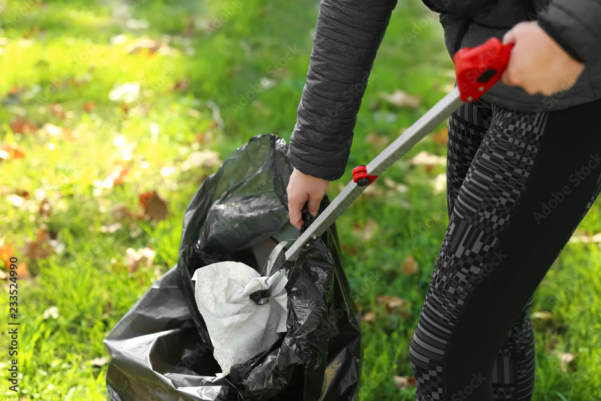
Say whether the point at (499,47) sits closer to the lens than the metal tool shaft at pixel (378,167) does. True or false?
True.
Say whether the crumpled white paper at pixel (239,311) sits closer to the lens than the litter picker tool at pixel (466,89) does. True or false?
False.
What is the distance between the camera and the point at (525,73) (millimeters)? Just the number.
1217
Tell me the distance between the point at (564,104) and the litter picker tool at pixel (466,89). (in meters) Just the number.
0.166
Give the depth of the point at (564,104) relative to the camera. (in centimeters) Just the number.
128.3
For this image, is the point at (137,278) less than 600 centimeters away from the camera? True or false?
True.
